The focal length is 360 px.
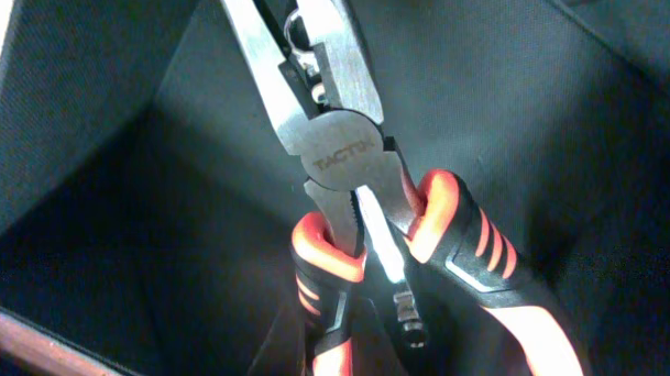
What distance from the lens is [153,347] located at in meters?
0.127

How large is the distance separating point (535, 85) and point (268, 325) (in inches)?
6.25

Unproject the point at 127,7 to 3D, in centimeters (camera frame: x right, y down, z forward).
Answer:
(-6.3, -5.5, 10.5)

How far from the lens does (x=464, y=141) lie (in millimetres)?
156

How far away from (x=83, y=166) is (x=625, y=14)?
19.7cm

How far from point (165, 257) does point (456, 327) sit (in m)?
0.151

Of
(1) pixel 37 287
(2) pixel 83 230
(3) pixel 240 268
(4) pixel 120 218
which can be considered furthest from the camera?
(3) pixel 240 268

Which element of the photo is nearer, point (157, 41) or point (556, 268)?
point (157, 41)

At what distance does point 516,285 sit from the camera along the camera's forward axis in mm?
78

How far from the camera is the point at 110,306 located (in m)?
0.130

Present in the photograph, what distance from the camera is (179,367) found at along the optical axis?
12.8cm

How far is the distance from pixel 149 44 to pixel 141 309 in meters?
0.100

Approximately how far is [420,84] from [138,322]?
0.476 feet

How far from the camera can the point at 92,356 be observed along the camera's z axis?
0.114 metres

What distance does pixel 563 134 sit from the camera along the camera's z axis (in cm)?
15.1

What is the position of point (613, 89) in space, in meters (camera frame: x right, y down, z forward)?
(0.111, -0.039, 0.143)

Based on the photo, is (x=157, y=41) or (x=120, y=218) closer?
(x=157, y=41)

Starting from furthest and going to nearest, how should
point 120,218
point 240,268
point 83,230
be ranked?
point 240,268 → point 120,218 → point 83,230

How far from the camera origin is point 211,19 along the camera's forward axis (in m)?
0.145

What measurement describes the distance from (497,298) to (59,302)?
0.137 m

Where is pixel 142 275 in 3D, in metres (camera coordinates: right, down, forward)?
(-0.082, 0.037, 0.149)

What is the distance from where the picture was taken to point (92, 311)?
0.407 ft

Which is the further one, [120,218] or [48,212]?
[120,218]
